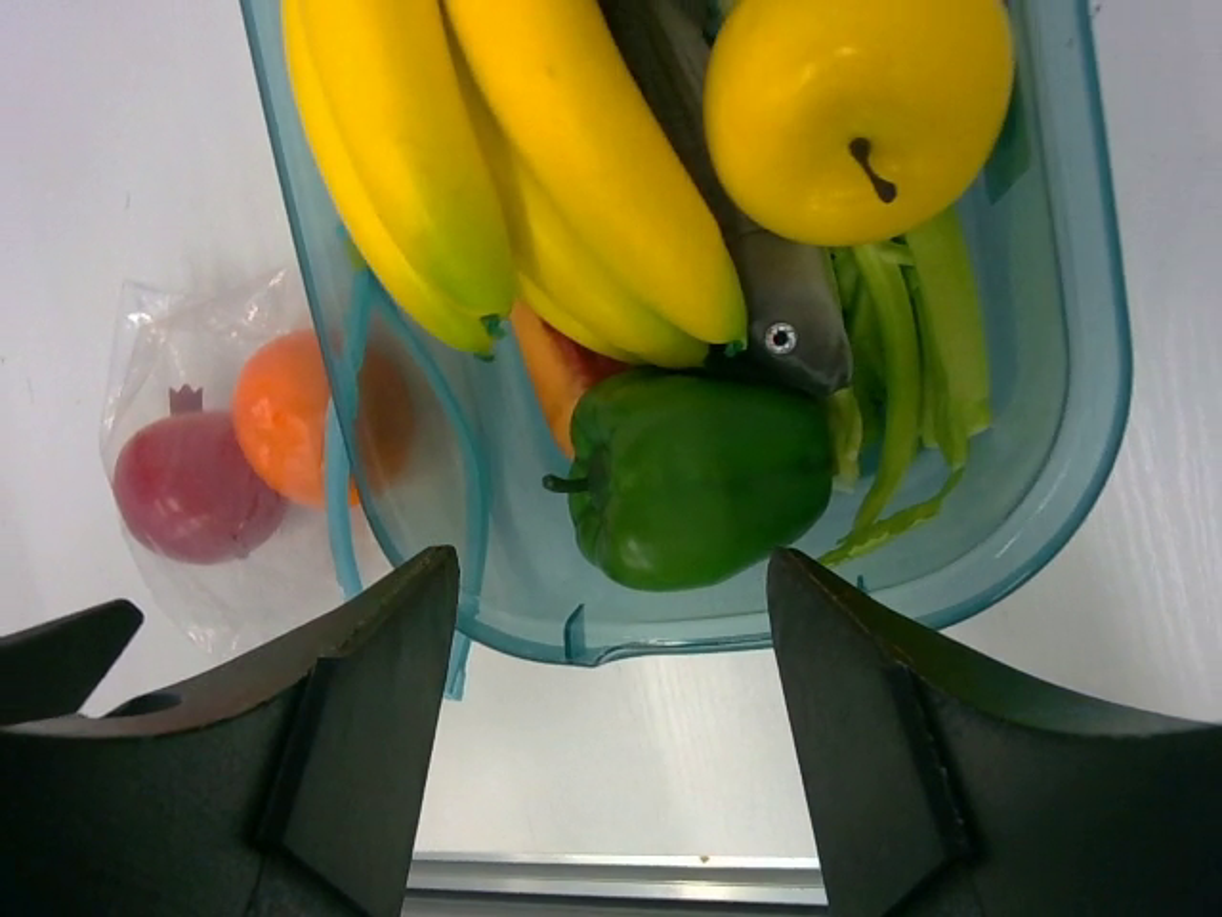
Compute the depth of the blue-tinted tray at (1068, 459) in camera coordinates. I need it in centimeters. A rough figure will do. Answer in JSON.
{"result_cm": 19}
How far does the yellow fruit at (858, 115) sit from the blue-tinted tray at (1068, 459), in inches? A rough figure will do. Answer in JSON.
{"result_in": 4}
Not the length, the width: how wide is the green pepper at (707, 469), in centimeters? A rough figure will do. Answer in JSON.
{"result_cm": 9}
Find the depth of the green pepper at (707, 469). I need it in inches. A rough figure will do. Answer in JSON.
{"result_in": 9}
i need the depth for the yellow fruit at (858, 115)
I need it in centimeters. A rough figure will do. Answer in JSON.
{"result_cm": 19}
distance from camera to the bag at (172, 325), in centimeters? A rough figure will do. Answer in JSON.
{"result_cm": 42}
